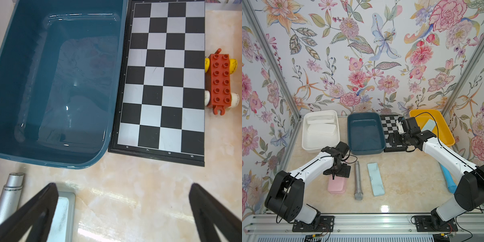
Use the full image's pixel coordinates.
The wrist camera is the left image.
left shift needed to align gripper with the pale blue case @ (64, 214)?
yes
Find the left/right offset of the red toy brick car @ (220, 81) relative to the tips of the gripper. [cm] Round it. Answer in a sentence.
The left-right offset of the red toy brick car @ (220, 81) with respect to the end effector is 17 centimetres to the right.
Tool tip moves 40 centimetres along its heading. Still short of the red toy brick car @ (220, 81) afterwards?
no
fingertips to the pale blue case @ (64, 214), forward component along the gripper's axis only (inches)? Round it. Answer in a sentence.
In the pointing direction, the distance still to close between the jaws and the pale blue case @ (64, 214) is 3 inches.
